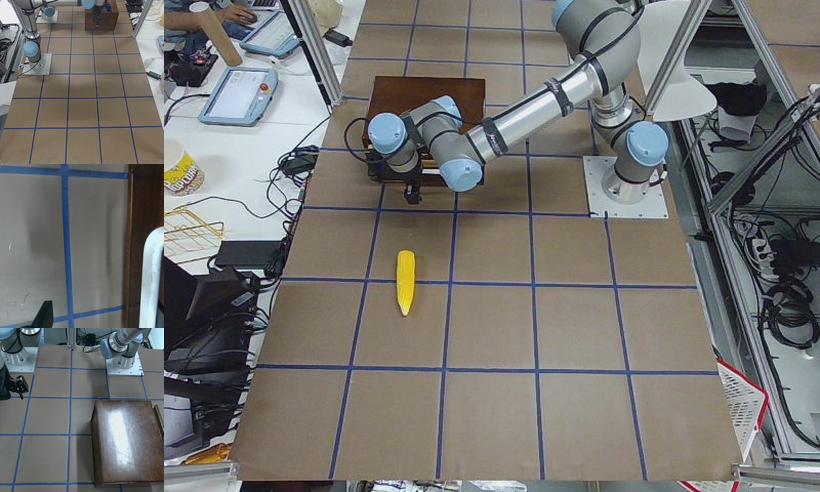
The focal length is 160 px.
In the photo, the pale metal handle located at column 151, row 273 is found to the right of the gripper.
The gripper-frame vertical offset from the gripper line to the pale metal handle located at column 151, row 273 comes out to 38 millimeters up.
